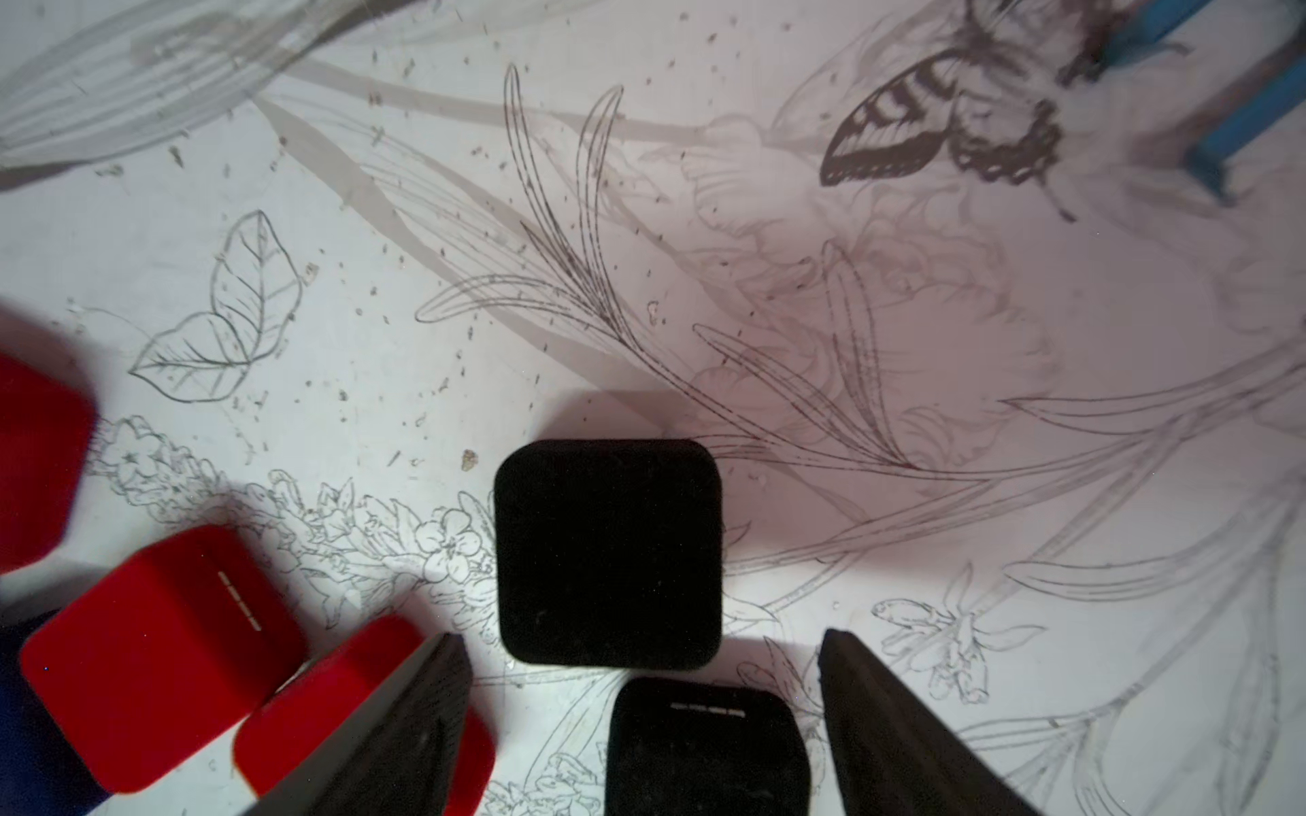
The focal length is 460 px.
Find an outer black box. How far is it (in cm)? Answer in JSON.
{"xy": [607, 552], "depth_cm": 11.8}
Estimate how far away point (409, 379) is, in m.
0.140
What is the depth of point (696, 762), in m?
0.120
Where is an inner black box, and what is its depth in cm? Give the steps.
Position in the image: (706, 749)
Edge pixels: (607, 746), (805, 746)
Size in the image = 805 - 607 = 198 px
Real size ≈ 5.3 cm
Depth = focal length × real size / size in the image = 460 × 5.3 / 198 = 12.3 cm
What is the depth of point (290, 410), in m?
0.143
